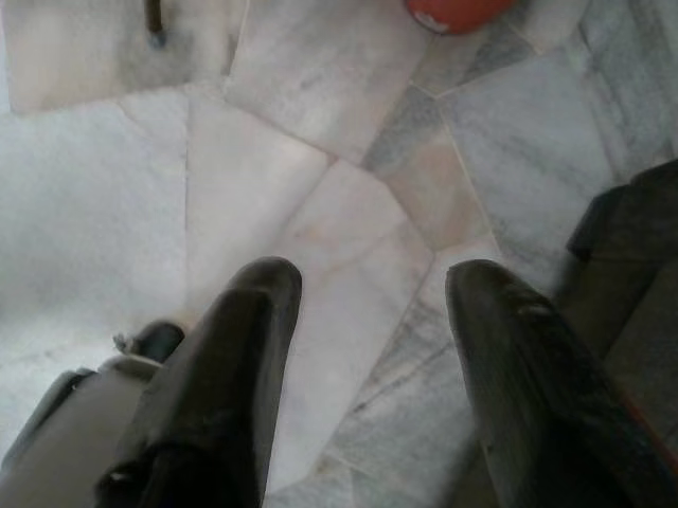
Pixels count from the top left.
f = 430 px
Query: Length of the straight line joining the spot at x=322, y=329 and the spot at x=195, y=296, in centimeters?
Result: 19.4
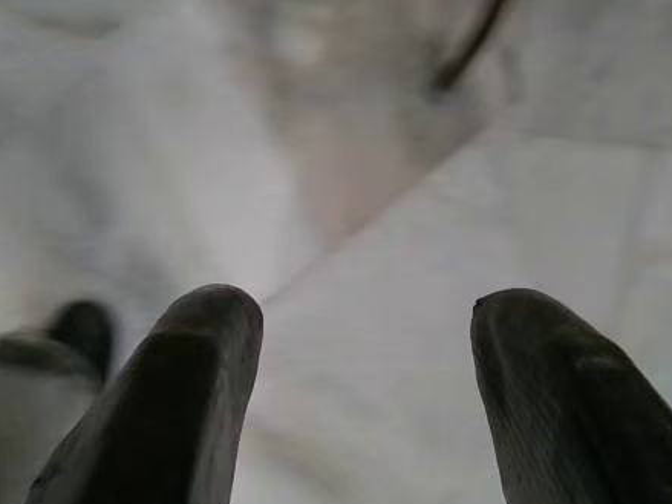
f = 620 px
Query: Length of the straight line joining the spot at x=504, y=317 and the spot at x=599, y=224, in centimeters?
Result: 79.4
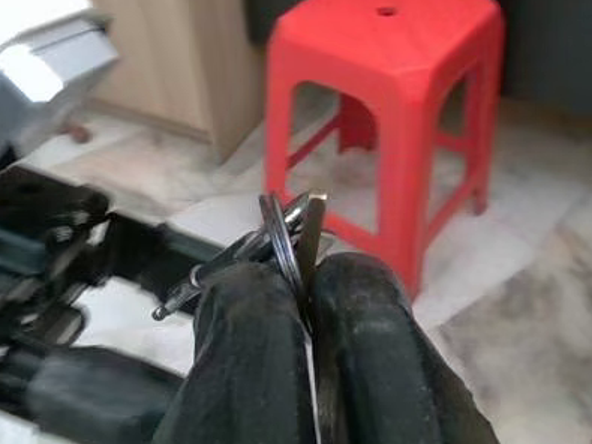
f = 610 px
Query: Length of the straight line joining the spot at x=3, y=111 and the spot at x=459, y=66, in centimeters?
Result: 84.0
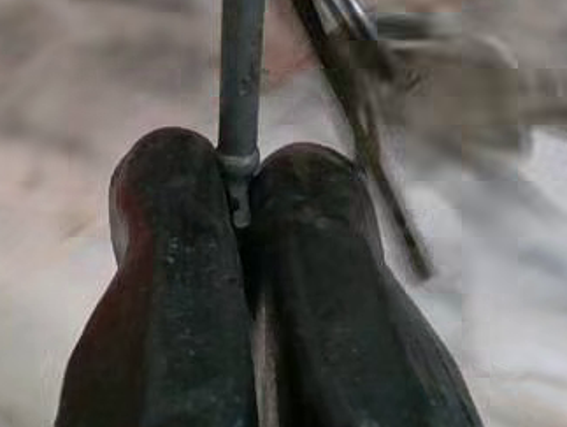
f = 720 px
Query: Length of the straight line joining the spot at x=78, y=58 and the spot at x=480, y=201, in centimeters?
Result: 55.0
